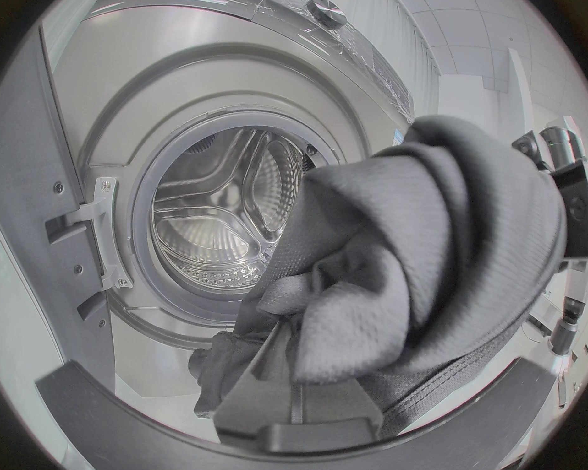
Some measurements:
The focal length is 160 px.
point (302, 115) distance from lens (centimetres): 17.4
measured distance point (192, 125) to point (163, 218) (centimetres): 36.5
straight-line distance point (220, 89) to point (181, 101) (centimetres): 4.1
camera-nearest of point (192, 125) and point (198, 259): point (192, 125)
